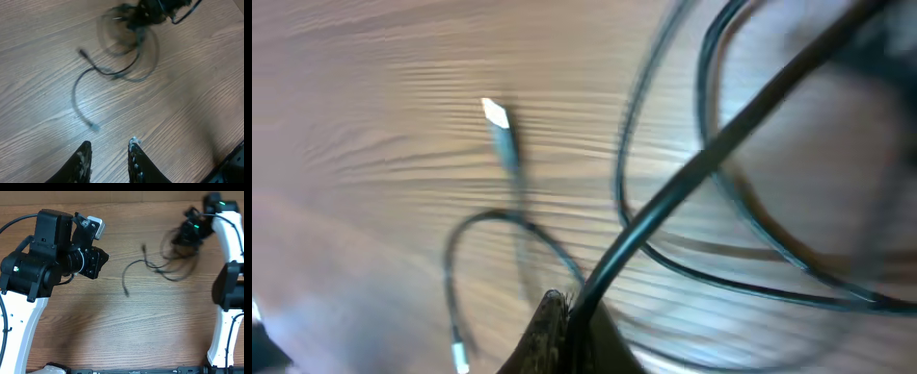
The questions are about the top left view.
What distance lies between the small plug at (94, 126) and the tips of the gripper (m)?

Around 0.347 m

